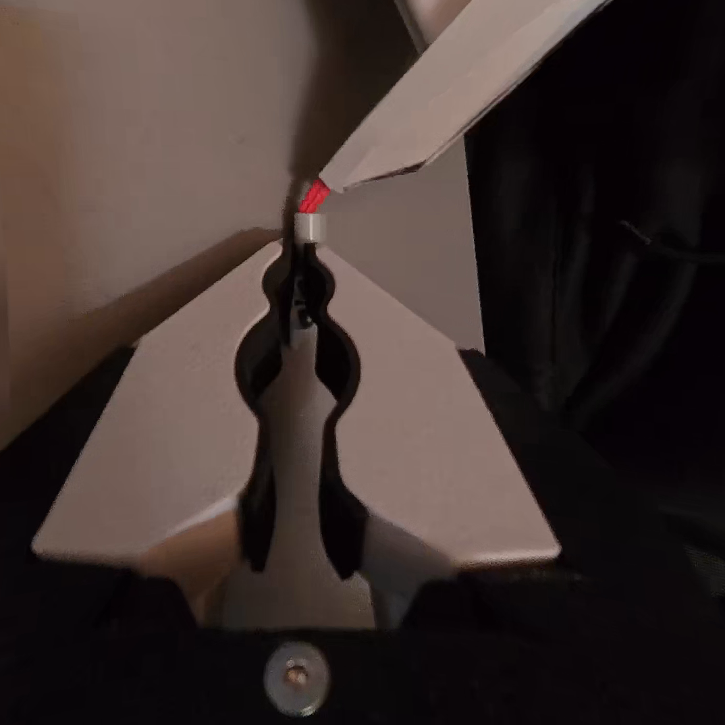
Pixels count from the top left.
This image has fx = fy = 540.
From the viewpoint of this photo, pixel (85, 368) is 4.4 inches away.
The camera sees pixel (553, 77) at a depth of 10.7 inches.
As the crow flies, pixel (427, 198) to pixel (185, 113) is 4.1 inches.
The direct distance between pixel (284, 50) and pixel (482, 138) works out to 5.9 inches.
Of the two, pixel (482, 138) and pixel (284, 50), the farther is pixel (482, 138).
